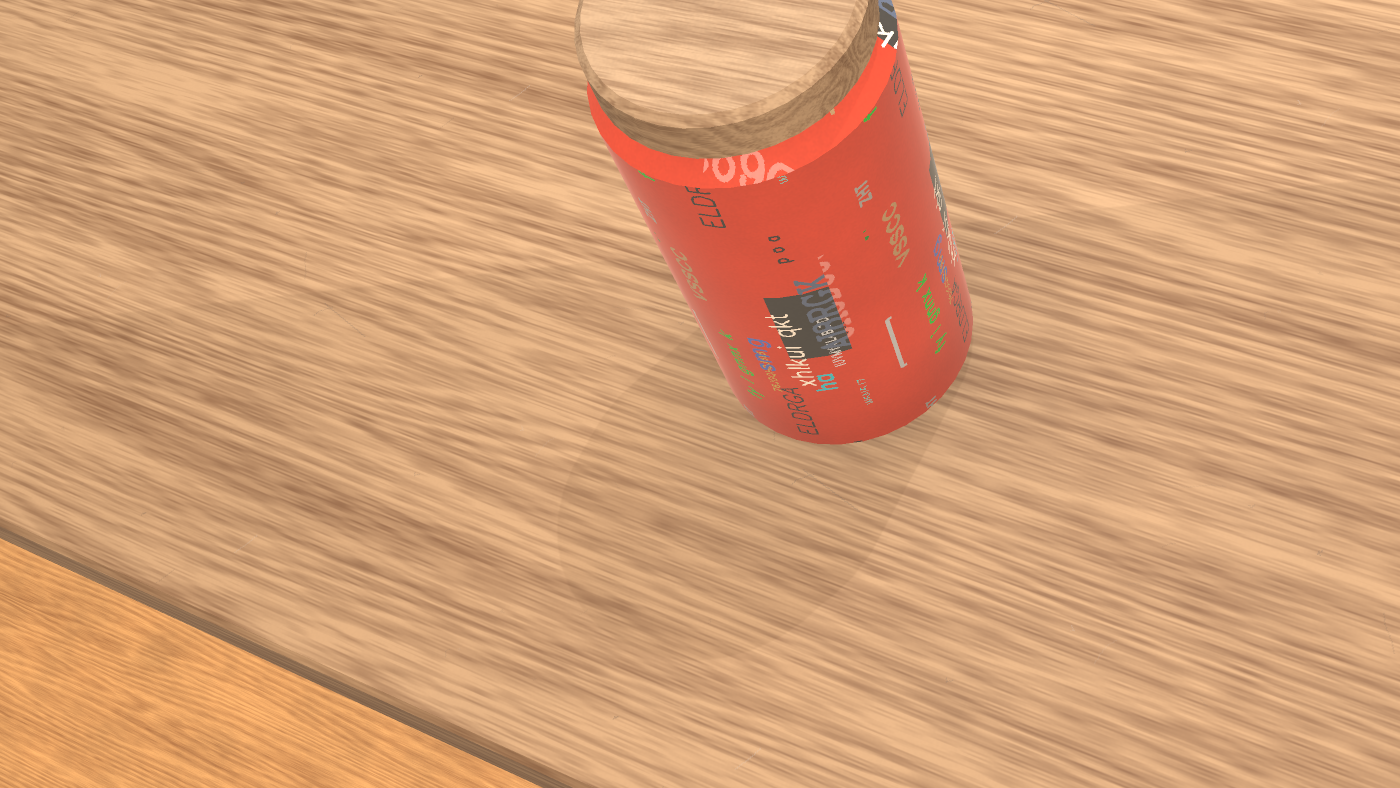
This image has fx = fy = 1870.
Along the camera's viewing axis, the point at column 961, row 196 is 53.9 cm out.
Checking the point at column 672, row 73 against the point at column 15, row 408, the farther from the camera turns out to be the point at column 15, row 408.
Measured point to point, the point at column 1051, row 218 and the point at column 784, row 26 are 16.1 cm apart.
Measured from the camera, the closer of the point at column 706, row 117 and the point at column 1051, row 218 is the point at column 706, row 117.
